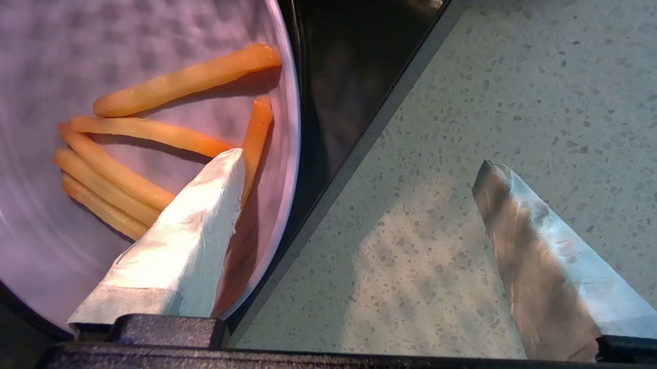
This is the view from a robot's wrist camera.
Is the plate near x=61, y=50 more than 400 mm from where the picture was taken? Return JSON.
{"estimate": false}
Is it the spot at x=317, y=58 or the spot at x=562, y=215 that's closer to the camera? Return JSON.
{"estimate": "spot at x=317, y=58"}
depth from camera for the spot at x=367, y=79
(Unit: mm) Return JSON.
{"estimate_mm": 126}
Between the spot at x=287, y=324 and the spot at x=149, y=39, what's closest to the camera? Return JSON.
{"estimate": "spot at x=149, y=39"}
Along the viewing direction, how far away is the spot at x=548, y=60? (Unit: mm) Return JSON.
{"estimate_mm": 153}
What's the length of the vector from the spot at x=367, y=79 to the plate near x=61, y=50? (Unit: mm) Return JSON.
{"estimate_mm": 149}
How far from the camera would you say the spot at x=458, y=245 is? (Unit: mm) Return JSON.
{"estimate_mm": 182}
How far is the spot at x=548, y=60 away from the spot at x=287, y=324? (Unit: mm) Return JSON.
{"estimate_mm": 217}
